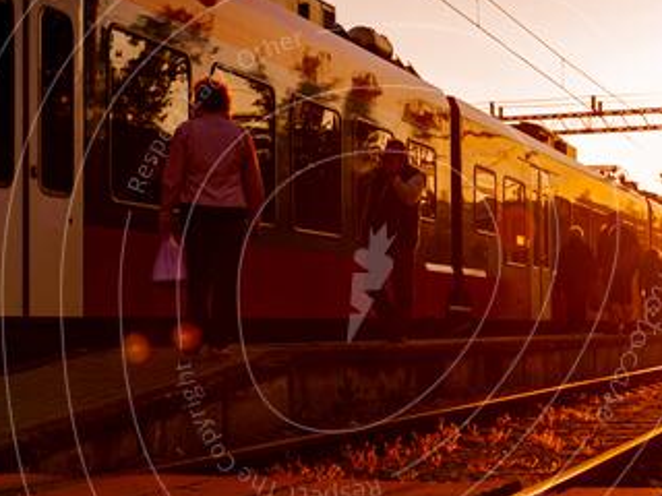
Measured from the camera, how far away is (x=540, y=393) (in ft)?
36.9

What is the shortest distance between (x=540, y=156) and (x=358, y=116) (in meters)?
7.60

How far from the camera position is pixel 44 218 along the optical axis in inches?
333

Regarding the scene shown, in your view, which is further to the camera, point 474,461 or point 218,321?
point 218,321

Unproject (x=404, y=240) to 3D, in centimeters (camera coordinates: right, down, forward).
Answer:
(70, -7, 1318)

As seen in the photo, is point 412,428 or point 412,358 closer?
point 412,428

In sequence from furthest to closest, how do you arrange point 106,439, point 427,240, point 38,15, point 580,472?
1. point 427,240
2. point 38,15
3. point 106,439
4. point 580,472

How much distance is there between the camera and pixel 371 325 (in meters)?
13.6

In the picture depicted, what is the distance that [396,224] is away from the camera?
1290 centimetres

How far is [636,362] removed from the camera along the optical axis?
20.9 m

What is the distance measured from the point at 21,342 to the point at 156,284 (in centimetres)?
115

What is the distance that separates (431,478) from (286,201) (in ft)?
17.2

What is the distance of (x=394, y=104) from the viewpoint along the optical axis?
46.3 feet

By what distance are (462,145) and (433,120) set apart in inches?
39.7

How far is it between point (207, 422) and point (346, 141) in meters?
5.29

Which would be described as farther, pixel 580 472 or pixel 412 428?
pixel 412 428

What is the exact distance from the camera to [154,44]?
31.6ft

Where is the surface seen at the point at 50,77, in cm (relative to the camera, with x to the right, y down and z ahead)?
(-170, -103, 861)

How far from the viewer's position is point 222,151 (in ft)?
28.0

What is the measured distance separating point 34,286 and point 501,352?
7554 mm

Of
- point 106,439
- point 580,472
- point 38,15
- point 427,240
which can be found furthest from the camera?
point 427,240

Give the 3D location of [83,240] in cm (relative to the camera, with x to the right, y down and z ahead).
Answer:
(-156, -4, 885)

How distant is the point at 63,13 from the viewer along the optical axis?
8702 millimetres
